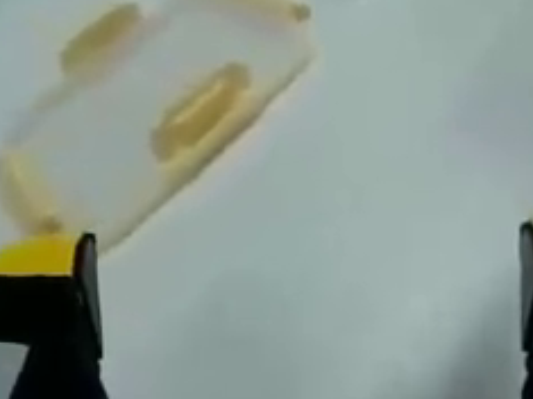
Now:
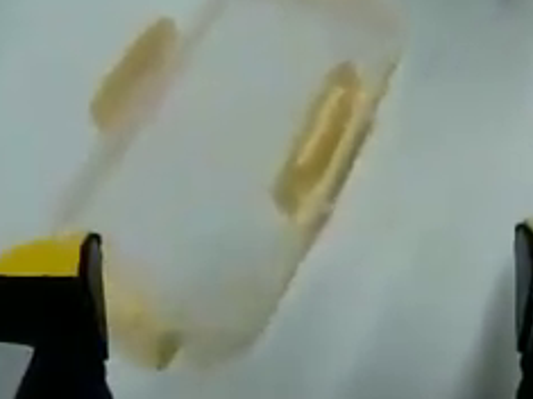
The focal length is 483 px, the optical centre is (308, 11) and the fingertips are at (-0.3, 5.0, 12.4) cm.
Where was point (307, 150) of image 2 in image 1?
[182, 117]
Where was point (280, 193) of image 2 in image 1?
[156, 144]
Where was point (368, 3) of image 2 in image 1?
[294, 28]
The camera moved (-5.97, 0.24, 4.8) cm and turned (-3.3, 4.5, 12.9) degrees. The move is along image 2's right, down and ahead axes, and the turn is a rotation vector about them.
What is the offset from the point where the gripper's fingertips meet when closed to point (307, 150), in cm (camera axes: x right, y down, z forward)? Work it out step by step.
Match in image 1: (182, 117)
Lens distortion: small
Without the rotation = (182, 117) rotated by (3.3, -4.5, -12.9) degrees = (167, 120)
Parallax in x = 167 - 307 = -140 px
Pixels from centre = 167 - 308 = -141 px
Depth = (focal length * move right - pixels from centre * move ahead) / parallax = (483 * (-5.97) - (-141) * 4.8) / (-140) = (-2883.51 - (-676.8)) / (-140) = -2206.71 / (-140) = 15.8 cm
Right of the camera ~ 0.0 cm
Down from the camera ~ 4.7 cm
From the fingertips = (right, down, depth) - fingertips = (0.0, 4.7, 15.8) - (-0.3, 5.0, 12.4) = (0.3, -0.3, 3.4) cm
Between the fingers? no
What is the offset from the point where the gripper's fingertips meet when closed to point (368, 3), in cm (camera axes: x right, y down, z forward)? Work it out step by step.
Match in image 1: (294, 28)
Lens distortion: small
Without the rotation = (294, 28) rotated by (3.3, -4.5, -12.9) degrees = (257, 7)
Parallax in x = 257 - 368 = -111 px
Pixels from centre = 257 - 308 = -51 px
Depth = (focal length * move right - pixels from centre * move ahead) / parallax = (483 * (-5.97) - (-51) * 4.8) / (-111) = (-2883.51 - (-244.8)) / (-111) = -2638.71 / (-111) = 23.8 cm
Right of the camera = (x - centre x) * depth / focal length = (368 - 308) * 23.8 / 483 = 3.0 cm
Down from the camera = (y - centre y) * depth / focal length = (3 - 11) * 23.8 / 483 = -0.4 cm
From the fingertips = (right, down, depth) - fingertips = (3.0, -0.4, 23.8) - (-0.3, 5.0, 12.4) = (3.3, -5.4, 11.4) cm
Between the fingers? no
